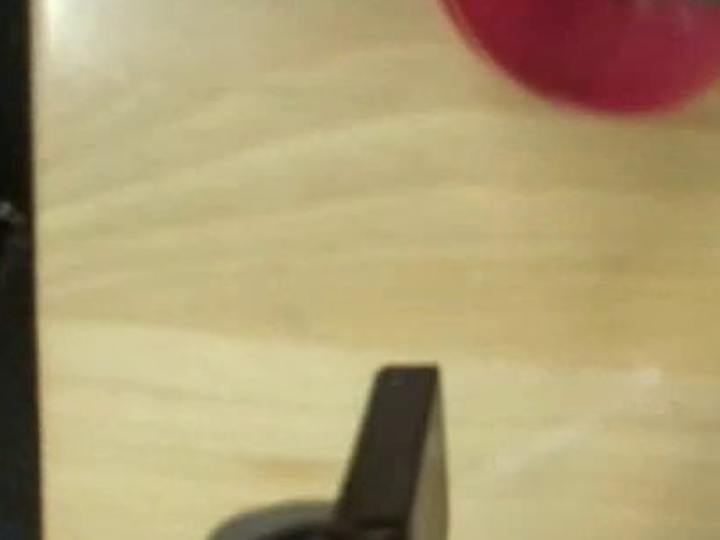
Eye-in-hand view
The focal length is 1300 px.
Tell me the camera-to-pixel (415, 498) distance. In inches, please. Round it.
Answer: 5 inches
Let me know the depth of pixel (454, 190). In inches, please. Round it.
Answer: 9 inches
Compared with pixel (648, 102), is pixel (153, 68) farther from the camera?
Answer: yes
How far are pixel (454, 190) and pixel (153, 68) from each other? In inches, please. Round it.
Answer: 2 inches
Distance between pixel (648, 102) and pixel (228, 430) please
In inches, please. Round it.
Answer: 4 inches
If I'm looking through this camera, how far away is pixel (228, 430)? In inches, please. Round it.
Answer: 10 inches
